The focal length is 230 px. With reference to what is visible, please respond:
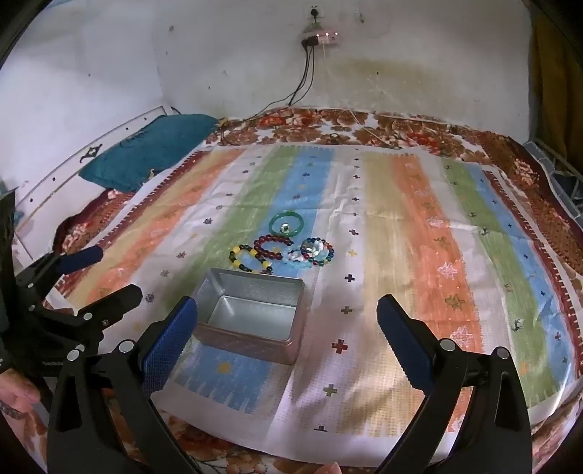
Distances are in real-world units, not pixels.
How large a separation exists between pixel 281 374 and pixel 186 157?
0.924m

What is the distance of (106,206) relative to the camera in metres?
0.635

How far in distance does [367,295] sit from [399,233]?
166mm

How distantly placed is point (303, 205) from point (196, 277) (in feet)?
0.928

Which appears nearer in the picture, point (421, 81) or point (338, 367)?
point (338, 367)

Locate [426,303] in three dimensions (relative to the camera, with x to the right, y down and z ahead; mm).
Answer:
(212, 105, 296)

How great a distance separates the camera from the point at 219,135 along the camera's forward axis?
974mm

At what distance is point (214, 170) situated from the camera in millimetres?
714

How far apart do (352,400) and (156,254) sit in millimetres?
459

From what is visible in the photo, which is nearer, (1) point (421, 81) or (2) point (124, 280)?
(2) point (124, 280)

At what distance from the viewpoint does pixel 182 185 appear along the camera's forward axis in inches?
26.40

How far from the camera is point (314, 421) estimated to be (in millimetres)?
188

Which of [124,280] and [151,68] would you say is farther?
[151,68]

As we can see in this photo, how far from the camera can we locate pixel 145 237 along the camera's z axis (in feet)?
1.579

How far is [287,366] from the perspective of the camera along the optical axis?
0.250 metres

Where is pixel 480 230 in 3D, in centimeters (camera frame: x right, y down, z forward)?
(44.3, -1.5, 39.0)

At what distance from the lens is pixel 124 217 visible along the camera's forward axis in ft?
1.879

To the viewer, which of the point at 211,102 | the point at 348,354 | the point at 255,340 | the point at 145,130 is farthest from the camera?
the point at 211,102

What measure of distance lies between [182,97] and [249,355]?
1.402m

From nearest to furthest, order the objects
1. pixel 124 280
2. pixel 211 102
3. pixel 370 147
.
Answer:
pixel 124 280 < pixel 370 147 < pixel 211 102

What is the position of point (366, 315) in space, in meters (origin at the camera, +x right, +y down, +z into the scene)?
(0.105, 0.110, 0.288)

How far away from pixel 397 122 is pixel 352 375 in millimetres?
958

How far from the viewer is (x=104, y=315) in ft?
0.321
